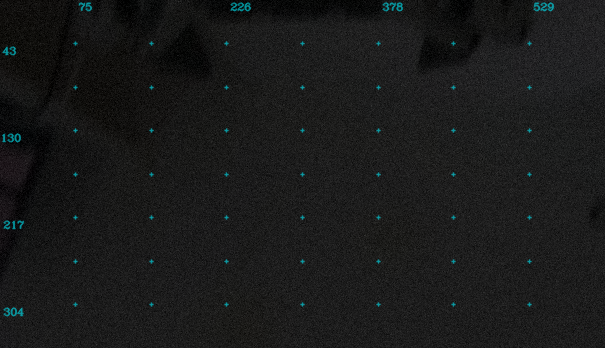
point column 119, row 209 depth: 76.7 cm
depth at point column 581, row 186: 64.4 cm
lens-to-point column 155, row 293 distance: 73.1 cm
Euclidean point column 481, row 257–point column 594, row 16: 40.1 cm
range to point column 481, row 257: 65.4 cm
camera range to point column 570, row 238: 63.6 cm
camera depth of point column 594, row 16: 31.7 cm
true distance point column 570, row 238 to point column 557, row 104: 24.9 cm
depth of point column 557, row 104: 46.7 cm
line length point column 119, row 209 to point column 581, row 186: 64.6 cm
